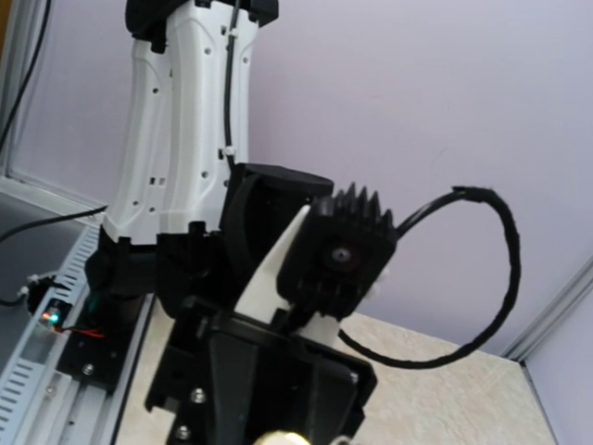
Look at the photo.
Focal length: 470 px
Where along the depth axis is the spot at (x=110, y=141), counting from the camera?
661 mm
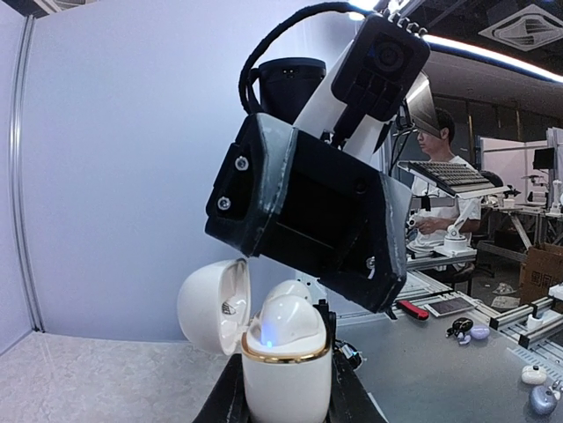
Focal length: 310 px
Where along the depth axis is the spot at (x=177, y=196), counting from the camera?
725 mm
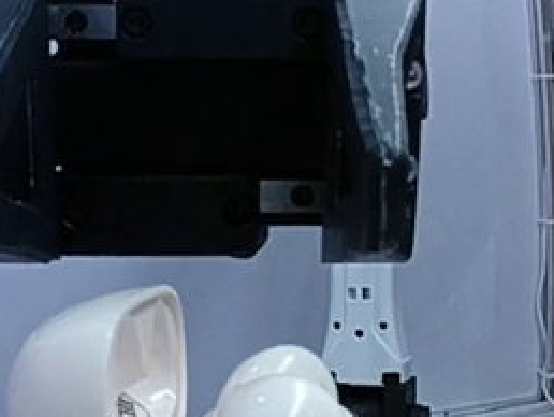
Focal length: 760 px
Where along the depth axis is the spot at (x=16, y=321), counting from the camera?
757 mm
